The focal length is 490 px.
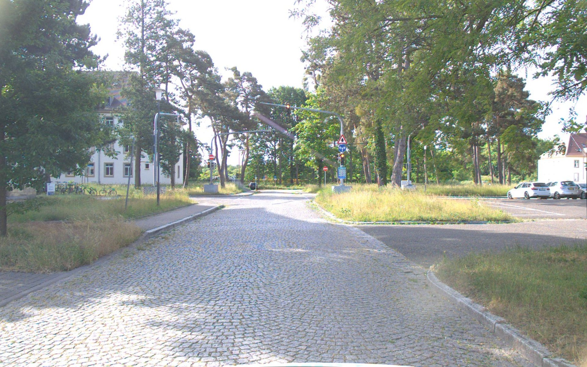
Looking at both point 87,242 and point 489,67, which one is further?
point 87,242

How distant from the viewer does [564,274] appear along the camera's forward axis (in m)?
6.69

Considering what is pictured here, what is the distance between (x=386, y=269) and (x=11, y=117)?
8483 mm

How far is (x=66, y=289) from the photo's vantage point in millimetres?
7518

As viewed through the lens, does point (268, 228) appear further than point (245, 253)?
Yes

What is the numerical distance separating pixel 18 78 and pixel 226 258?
637 centimetres

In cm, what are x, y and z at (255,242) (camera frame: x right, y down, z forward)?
(-104, 146, 1212)

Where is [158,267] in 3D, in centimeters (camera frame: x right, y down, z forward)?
(-256, 152, 906)

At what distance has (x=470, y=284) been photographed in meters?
6.82

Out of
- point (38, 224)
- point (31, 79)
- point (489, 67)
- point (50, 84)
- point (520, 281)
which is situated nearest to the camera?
point (520, 281)

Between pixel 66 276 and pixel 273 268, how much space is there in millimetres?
3583

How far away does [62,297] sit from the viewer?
22.6 ft

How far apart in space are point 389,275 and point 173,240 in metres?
6.75

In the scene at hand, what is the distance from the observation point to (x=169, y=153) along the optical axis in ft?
162

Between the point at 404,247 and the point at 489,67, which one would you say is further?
the point at 404,247

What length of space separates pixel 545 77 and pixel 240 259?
6.35m

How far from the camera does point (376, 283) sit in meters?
7.66

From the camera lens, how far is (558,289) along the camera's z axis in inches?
232

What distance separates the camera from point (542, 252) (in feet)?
28.6

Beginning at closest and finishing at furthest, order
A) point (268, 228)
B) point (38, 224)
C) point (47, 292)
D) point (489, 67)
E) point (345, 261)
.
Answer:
point (47, 292) → point (489, 67) → point (345, 261) → point (38, 224) → point (268, 228)

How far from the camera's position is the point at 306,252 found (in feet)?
34.9

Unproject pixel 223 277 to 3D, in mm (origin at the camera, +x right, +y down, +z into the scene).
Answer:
(-1186, 1478, 7884)

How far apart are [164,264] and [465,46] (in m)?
6.50
